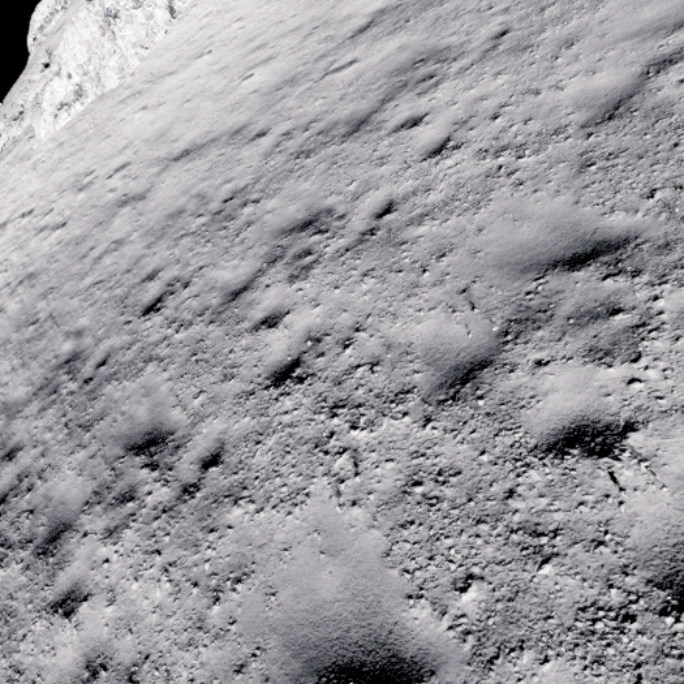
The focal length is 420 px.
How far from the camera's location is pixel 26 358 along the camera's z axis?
9817 millimetres

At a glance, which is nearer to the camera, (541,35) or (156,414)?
(156,414)

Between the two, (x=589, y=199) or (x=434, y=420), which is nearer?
(x=434, y=420)

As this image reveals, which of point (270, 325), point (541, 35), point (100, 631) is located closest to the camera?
point (100, 631)

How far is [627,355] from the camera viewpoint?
344 centimetres

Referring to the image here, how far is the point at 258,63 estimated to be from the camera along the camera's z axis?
11.8m

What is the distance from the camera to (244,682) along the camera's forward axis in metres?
3.47

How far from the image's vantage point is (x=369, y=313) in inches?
201

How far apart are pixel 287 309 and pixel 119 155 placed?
12.1 m

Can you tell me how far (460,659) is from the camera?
9.45 ft

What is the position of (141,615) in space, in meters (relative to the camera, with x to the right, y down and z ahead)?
(-2.06, 2.80, 4.32)

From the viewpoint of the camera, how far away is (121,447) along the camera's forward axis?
6062 mm

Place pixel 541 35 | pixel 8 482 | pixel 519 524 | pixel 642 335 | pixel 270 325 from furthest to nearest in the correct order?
pixel 8 482, pixel 541 35, pixel 270 325, pixel 642 335, pixel 519 524

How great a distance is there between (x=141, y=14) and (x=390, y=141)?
15.8 metres

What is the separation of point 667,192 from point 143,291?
849 cm

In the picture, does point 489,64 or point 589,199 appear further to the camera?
point 489,64

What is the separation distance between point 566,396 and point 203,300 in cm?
574

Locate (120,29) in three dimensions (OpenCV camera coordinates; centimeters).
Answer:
(-874, -1235, 1632)

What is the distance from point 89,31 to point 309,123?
14377 millimetres

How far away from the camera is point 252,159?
916 centimetres

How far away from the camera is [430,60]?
25.3ft

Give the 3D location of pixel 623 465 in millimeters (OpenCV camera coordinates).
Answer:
(2057, 903, 3050)

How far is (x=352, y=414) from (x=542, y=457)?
1854 mm
